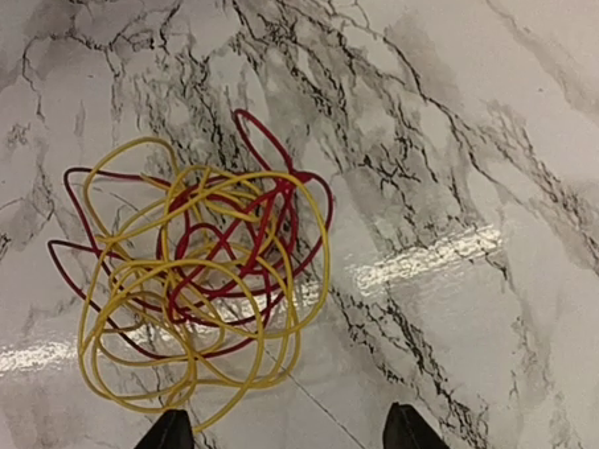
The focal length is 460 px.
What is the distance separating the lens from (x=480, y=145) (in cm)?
19.0

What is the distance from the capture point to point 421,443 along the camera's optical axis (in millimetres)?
78

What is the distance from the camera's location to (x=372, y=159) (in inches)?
7.61

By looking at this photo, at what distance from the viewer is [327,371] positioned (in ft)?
0.59

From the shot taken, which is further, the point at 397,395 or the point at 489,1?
the point at 489,1

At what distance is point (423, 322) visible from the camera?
0.594ft

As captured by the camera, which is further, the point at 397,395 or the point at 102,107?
the point at 102,107

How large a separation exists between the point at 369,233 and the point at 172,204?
0.284ft

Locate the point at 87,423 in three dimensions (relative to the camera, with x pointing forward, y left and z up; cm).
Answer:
(18.5, 9.8, -9.5)

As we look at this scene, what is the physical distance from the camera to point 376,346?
7.13 inches

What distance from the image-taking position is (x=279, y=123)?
0.654 feet

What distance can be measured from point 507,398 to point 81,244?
0.668 feet

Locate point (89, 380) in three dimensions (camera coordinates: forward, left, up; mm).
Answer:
(187, 96, -73)

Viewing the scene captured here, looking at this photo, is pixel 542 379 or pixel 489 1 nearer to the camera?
pixel 542 379

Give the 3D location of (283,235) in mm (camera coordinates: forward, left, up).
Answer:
(191, 7, -5)

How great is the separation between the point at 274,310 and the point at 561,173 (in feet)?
0.47

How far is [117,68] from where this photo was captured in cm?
21.2

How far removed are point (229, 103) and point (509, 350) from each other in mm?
166

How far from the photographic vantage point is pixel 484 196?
0.613ft

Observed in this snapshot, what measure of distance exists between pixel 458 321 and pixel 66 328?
0.578ft

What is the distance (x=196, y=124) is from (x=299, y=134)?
0.158ft
